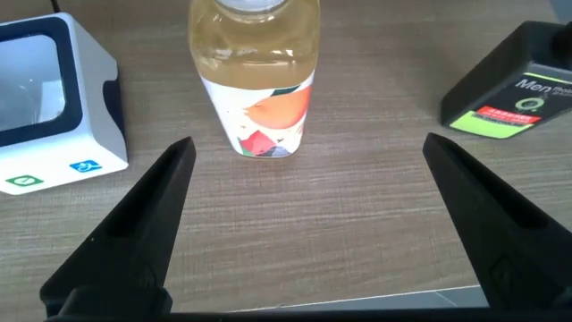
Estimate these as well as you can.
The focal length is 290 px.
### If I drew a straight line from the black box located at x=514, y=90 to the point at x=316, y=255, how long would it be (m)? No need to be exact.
They're about 0.19m apart.

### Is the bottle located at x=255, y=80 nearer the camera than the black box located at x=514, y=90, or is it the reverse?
The bottle, by the look of it.

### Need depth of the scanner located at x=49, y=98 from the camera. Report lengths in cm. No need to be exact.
Its depth is about 21cm.

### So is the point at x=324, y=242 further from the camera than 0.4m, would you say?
no

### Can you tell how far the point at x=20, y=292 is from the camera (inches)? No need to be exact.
The depth is 9in.

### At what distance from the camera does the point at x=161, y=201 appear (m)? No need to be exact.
0.09m.

